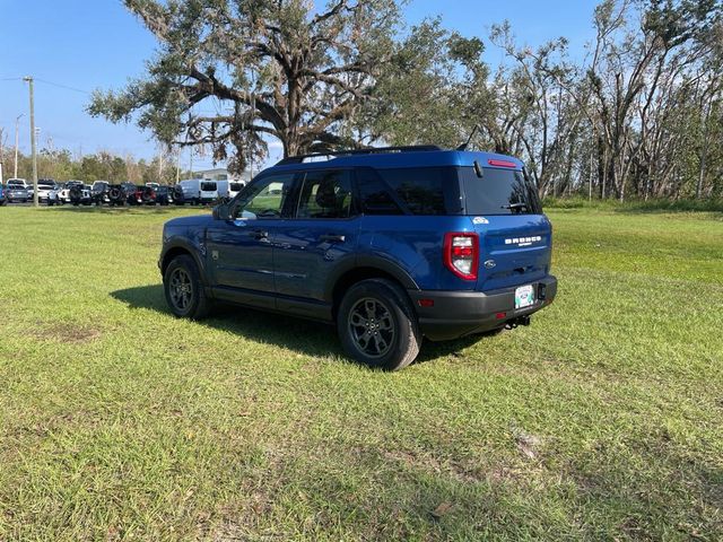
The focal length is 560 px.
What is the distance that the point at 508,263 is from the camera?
458 centimetres

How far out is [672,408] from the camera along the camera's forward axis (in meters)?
3.92

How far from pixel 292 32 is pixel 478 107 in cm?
1844

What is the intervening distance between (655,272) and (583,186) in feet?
165

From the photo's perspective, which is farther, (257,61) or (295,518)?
(257,61)

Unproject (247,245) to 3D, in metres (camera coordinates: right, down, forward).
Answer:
(-1.15, -0.26, 5.72)

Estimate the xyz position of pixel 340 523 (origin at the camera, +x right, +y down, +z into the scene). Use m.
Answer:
(-0.10, 1.18, 2.63)

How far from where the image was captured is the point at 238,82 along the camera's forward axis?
24391 millimetres

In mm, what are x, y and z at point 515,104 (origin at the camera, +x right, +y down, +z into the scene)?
(11825, -12777, 43188)

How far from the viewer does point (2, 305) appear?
6.83 meters

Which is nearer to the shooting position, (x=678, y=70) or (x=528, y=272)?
(x=528, y=272)

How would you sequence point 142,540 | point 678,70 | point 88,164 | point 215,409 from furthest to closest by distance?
point 88,164 > point 678,70 > point 215,409 > point 142,540

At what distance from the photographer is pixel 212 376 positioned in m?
4.48

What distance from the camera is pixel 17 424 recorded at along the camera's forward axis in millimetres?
3547

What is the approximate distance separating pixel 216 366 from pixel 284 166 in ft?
6.91

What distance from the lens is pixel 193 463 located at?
3.11 m

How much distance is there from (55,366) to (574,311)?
219 inches

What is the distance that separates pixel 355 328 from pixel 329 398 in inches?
38.2

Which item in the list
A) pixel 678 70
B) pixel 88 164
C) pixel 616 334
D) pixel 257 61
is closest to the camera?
pixel 616 334

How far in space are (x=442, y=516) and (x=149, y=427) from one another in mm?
1926

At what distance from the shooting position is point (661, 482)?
2.98m

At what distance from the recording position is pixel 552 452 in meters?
3.31

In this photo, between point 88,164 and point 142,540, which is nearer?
point 142,540
